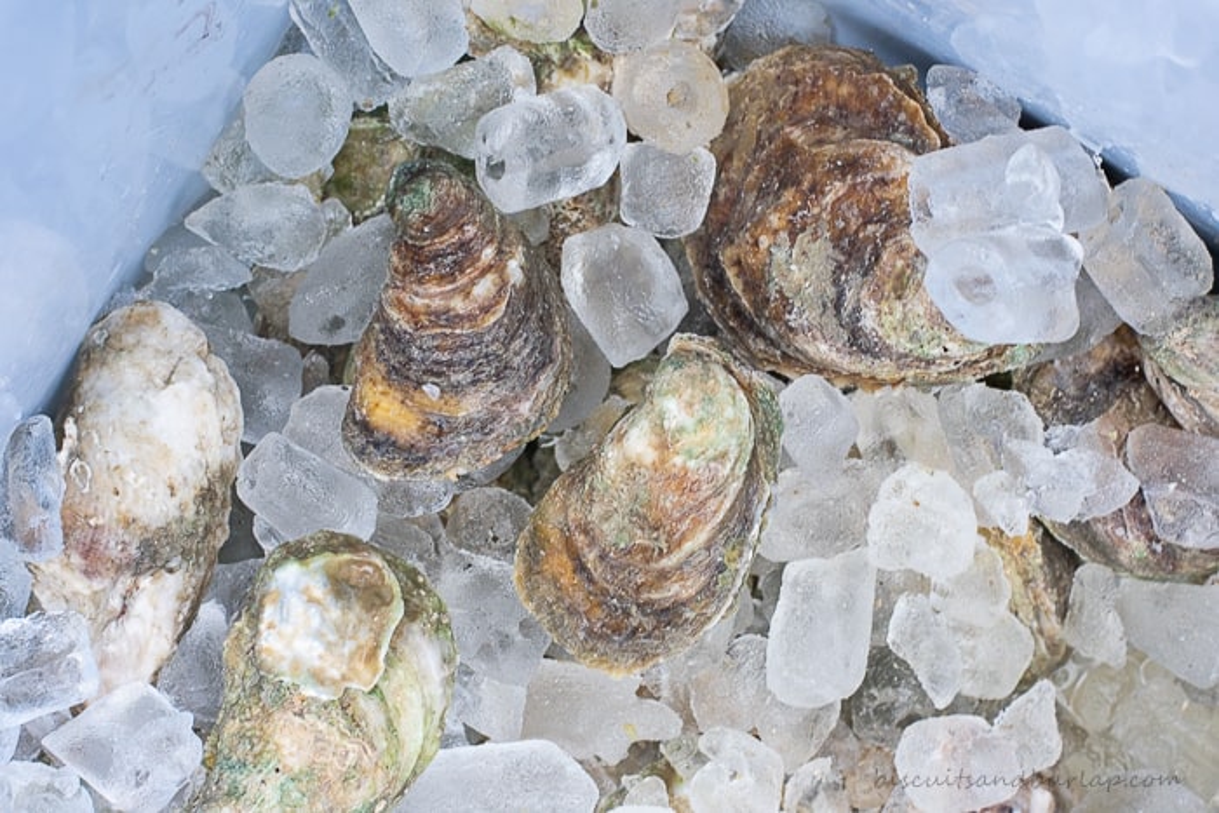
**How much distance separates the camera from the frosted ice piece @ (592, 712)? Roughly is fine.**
46 centimetres

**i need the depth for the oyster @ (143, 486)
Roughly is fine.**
43 centimetres

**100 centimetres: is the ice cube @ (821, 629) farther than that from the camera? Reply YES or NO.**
NO

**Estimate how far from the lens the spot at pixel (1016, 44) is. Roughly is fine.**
43 centimetres

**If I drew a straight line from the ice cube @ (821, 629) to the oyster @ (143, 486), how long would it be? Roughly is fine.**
15 centimetres

